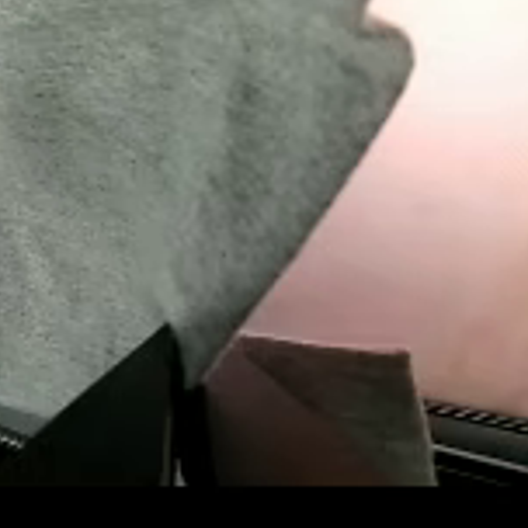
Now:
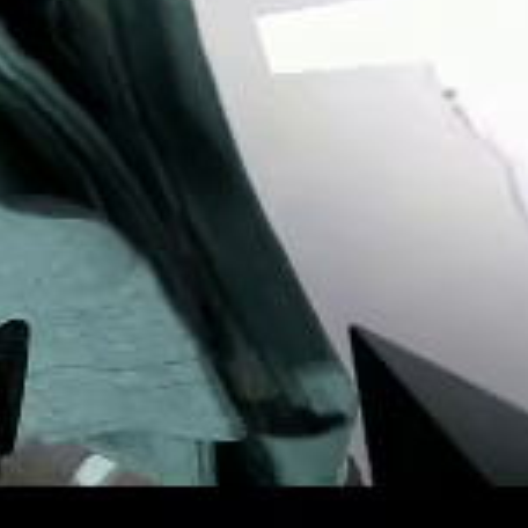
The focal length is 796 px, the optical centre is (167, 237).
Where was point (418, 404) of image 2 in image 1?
on the gripper
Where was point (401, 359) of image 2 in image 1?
on the gripper
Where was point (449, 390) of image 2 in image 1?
on the gripper
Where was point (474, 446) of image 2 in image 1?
on the gripper
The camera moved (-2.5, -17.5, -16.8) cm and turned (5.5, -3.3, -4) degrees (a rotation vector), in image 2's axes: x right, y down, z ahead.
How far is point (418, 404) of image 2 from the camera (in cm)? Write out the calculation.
Match in image 1: it moves with the camera, so can't triangulate
Depth by eye ~ 12.8 cm
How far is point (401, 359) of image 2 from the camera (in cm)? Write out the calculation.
Match in image 1: it moves with the camera, so can't triangulate
Depth by eye ~ 14.4 cm
